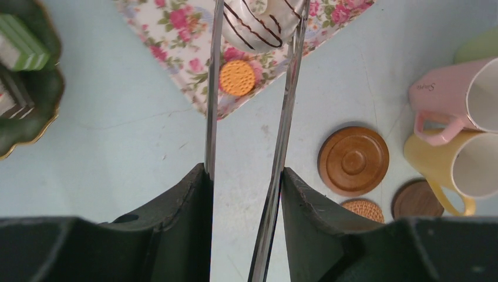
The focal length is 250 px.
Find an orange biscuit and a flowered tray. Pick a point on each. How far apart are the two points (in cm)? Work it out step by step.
Orange biscuit: pixel (237, 77), depth ~ 34.2 cm
Flowered tray: pixel (170, 23), depth ~ 33.1 cm
Gap across the image ~ 11.2 cm
Depth gap = 34.2 - 33.1 = 1.1 cm
Distance = sqrt(gap across the image**2 + depth gap**2) = sqrt(11.2**2 + 1.1**2) = 11.3 cm
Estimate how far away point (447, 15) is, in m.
0.361
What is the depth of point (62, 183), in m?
0.363
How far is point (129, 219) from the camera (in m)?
0.074
